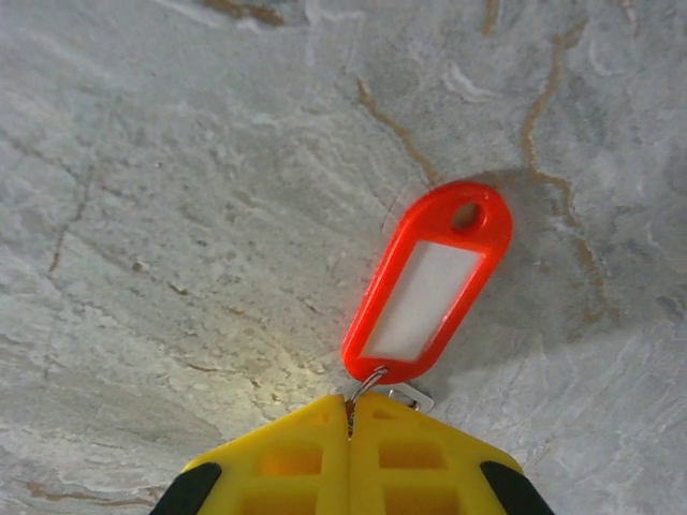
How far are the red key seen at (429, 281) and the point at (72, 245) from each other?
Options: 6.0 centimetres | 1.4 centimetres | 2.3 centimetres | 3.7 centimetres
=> 6.0 centimetres
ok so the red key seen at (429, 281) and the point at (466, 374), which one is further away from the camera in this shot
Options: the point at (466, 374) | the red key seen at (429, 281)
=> the point at (466, 374)
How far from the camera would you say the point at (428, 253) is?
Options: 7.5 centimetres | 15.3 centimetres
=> 7.5 centimetres
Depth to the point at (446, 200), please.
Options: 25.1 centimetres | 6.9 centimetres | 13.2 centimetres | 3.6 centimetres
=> 6.9 centimetres
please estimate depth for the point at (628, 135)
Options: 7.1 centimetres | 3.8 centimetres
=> 7.1 centimetres
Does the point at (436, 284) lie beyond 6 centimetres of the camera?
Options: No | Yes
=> Yes
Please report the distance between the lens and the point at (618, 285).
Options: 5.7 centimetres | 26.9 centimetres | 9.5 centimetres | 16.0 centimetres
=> 9.5 centimetres
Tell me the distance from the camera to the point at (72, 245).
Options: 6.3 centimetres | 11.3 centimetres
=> 6.3 centimetres
